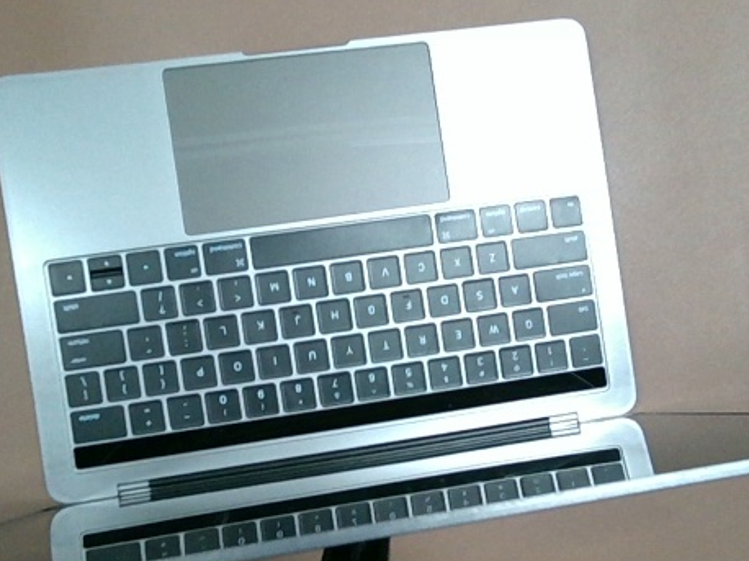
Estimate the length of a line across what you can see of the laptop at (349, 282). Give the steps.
True size ≈ 29.9 cm
Opposite edges: (24, 332), (613, 243)
Size in the image = √((613 − 24)² + (332 − 243)²) = 596 px
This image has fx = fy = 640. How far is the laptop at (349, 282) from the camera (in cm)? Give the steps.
Depth = focal length × true size / size in the image = 640 × 29.9 / 596 = 32.1 cm
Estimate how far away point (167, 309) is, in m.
0.312
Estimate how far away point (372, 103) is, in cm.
32.1
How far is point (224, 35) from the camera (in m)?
0.321
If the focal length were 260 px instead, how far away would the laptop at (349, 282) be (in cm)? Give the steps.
Depth = focal length × true size / size in the image = 260 × 29.9 / 596 = 13.0 cm
